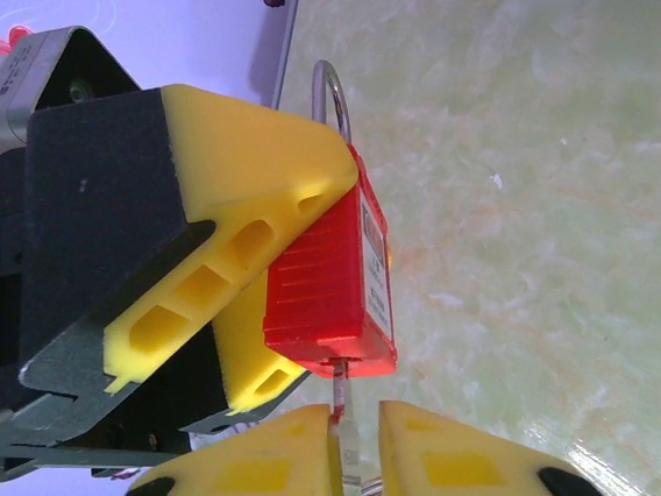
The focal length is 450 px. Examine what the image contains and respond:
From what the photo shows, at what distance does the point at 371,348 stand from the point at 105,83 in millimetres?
127

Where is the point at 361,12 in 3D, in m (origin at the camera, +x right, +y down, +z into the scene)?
(0.027, -0.206, 0.392)

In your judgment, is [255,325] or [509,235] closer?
[255,325]

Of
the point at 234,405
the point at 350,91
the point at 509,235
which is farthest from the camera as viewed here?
the point at 350,91

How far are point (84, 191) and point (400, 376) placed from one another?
306 millimetres

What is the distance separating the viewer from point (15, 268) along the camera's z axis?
87mm

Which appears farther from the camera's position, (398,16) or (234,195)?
(398,16)

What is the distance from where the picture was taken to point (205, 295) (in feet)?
0.290

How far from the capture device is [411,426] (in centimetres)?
7.7

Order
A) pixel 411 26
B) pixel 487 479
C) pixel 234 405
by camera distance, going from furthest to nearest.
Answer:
1. pixel 411 26
2. pixel 234 405
3. pixel 487 479

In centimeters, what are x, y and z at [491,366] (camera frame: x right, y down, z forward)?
(10.2, 7.5, 28.3)

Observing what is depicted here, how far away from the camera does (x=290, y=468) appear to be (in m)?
0.067

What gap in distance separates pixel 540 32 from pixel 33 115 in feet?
0.864

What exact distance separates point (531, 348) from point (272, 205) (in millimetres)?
230

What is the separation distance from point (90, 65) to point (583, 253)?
23.9cm

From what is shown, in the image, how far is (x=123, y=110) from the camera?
0.089 metres

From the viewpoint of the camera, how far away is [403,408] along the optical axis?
0.085 meters

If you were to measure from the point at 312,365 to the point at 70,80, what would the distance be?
0.372 feet

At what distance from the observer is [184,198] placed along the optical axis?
75 millimetres

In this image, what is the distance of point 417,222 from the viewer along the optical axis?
1.109 ft

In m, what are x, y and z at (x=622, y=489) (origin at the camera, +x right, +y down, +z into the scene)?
(0.146, 0.121, 0.220)

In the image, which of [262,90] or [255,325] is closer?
[255,325]

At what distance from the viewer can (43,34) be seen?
0.141 metres
